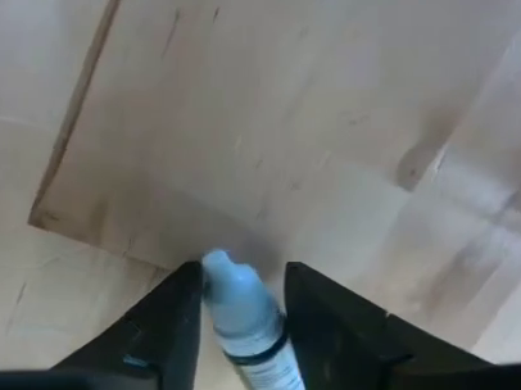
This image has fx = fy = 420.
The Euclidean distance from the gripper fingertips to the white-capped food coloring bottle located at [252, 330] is 1.3 cm.
